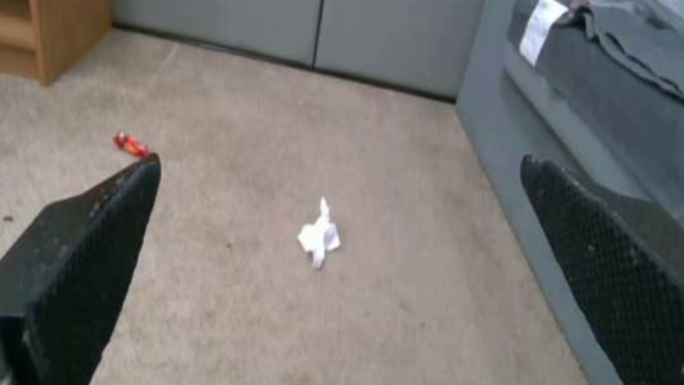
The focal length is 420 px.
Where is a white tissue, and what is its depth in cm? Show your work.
Pixel: (318, 237)
Endpoints: (306, 224), (338, 246)
Span in pixels = √((338 - 306)² + (246 - 224)²) = 39 px
True span ≈ 5.5 cm
Distance = focal length · true span / span in pixels = 420 · 5.5 / 39 = 59.2 cm
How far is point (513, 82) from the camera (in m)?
0.797
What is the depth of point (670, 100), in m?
0.451
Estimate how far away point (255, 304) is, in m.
0.517
